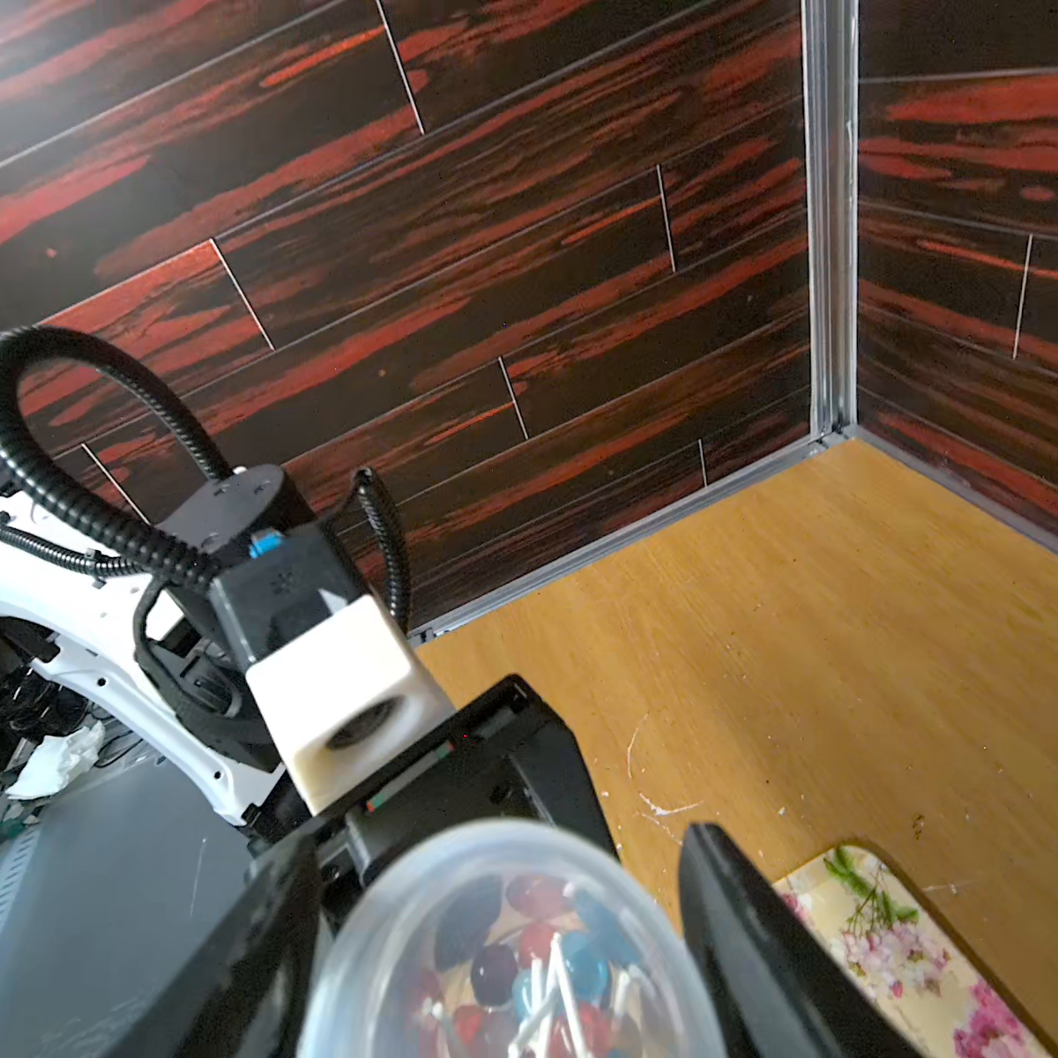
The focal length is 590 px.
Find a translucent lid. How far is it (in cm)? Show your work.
Location: (420, 957)
Edges: (337, 938), (679, 938)
Size in pixels = 679 - 337 = 342 px
Real size ~ 5.1 cm
Distance from the camera = focal length * real size / size in pixels = 590 * 5.1 / 342 = 8.8 cm
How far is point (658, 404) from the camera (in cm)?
77.8
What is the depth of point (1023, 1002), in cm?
36.0
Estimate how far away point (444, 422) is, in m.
0.72
